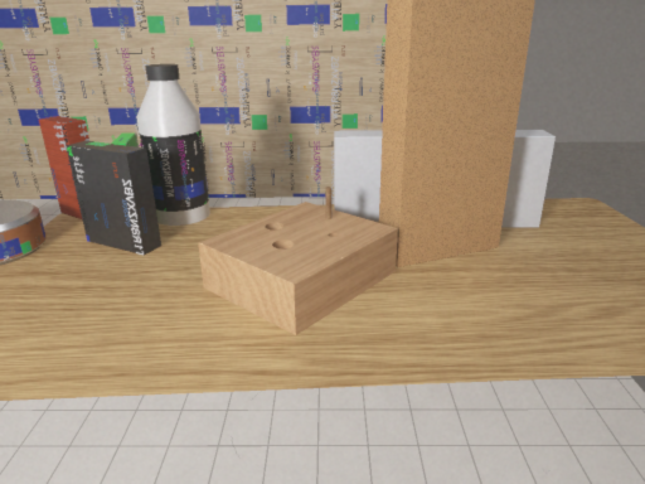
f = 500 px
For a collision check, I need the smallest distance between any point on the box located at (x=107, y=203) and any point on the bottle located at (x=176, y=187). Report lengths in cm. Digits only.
4.2
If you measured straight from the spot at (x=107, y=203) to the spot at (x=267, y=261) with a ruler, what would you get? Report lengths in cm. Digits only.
18.5
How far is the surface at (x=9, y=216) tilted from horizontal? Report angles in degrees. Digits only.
2
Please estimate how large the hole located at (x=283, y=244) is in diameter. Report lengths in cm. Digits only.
1.6
